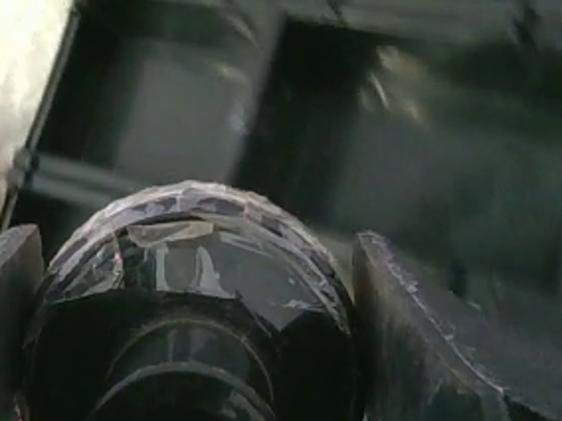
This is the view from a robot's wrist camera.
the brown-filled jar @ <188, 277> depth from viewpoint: 0.12 m.
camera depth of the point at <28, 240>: 0.14 m.
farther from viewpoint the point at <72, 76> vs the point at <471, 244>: The point at <72, 76>.
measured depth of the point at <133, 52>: 0.51 m.
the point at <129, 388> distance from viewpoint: 0.10 m.
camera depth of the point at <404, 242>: 0.42 m.
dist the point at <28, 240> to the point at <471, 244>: 0.31 m.
